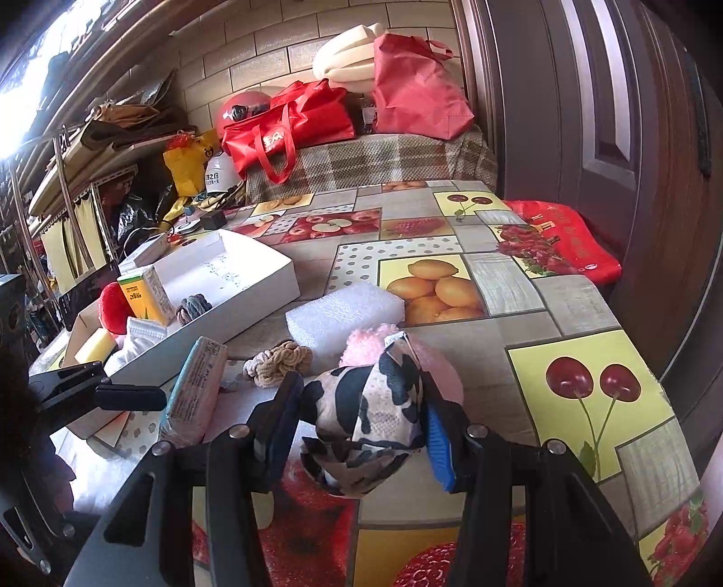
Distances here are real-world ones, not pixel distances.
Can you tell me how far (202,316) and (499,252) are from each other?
12.84 inches

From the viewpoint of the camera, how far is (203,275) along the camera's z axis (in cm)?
37.7

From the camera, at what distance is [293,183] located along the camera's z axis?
756mm

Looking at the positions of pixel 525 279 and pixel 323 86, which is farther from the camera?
pixel 323 86

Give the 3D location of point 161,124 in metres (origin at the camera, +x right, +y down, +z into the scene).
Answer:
(-0.846, -0.784, 0.781)

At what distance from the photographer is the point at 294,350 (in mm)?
181

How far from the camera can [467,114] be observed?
0.520 m

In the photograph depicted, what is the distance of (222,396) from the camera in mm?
189

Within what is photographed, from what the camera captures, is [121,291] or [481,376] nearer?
[481,376]

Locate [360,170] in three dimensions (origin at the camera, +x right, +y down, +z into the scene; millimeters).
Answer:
(6, -376, 709)

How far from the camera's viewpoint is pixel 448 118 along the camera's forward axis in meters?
0.539

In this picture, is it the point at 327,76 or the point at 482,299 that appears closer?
the point at 482,299

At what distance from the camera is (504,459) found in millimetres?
61

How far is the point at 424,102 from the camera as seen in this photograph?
543 mm

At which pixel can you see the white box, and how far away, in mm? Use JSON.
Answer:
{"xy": [253, 289], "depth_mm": 248}

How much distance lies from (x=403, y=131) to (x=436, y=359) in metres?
0.683

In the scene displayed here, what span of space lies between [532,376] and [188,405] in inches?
8.93

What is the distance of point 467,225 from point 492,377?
273 mm
